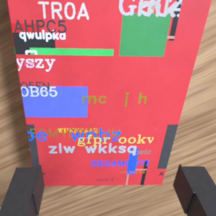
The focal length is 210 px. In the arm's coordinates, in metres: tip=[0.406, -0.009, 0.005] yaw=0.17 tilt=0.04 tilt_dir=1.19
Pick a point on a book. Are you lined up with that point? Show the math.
Book: at (104, 84)
Spot straight below the gripper: (98, 99)
Gap right in the image ≈ 0.004 m
Gap up in the image ≈ 0.012 m
Image right, in the arm's axes = (cos(yaw), sin(yaw)) = (cos(0.17), sin(0.17)) = (0.986, 0.169)
Image up, in the arm's axes = (-sin(yaw), cos(yaw)) = (-0.169, 0.986)
Move = gap right * image right + gap up * image up = 0.004 * (0.986, 0.169) + 0.012 * (-0.169, 0.986) = (0.002, 0.013) m
Target = tip + move = (0.406, -0.009) + (0.002, 0.013) = (0.408, 0.004) m
Distance to move = sqrt(0.002^2 + 0.013^2) = 0.013 m
Lined up (within 0.02 m)? 0.013 < 0.02, so yes
